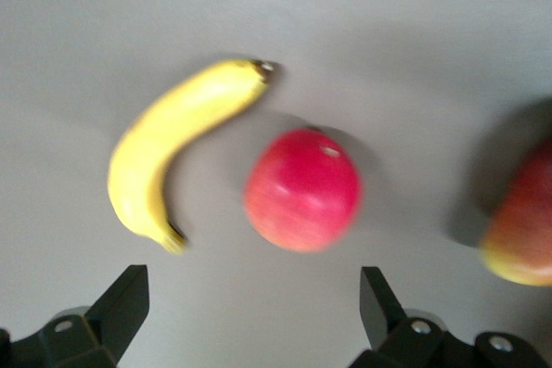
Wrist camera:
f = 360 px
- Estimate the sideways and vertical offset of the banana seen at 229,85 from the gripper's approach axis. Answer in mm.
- left by 21 mm, then up by 97 mm
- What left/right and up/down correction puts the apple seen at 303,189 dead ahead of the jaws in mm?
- right by 26 mm, then up by 35 mm
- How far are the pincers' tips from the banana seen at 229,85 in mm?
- 128 mm
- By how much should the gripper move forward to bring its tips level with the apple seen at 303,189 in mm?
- 48 mm
